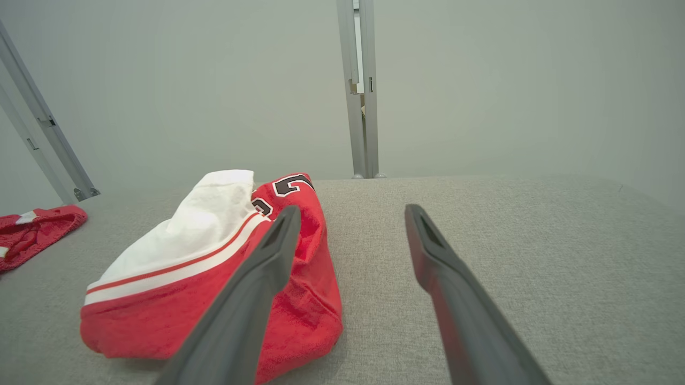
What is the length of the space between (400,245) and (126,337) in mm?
248

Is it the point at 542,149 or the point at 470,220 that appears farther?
the point at 542,149

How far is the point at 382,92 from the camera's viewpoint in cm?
65.6

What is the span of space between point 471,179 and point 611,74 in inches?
18.84

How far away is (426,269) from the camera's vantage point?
8.3 centimetres

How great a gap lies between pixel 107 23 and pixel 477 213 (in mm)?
973

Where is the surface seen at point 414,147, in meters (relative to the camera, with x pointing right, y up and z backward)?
(0.193, 0.119, -0.709)

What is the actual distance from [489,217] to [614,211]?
0.152 meters

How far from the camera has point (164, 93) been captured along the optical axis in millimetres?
730

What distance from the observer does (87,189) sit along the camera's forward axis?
92.9cm

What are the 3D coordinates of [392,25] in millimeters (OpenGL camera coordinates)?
(110, 373, -586)

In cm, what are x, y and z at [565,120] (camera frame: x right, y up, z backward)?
(53.3, 17.1, -61.8)

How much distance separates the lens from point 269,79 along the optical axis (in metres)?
0.676

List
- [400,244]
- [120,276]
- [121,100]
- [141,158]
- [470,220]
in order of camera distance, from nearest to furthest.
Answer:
[120,276], [400,244], [470,220], [121,100], [141,158]

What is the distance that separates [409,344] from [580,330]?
129 millimetres

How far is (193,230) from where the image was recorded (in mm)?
228

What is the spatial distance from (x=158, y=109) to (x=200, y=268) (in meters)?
0.749

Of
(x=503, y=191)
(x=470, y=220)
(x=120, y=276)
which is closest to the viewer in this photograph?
(x=120, y=276)

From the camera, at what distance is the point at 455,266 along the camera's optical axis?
3.04 inches

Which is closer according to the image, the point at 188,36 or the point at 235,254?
the point at 235,254

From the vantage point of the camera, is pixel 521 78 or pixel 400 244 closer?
pixel 400 244

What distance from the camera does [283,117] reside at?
720 millimetres

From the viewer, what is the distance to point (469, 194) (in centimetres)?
37.5
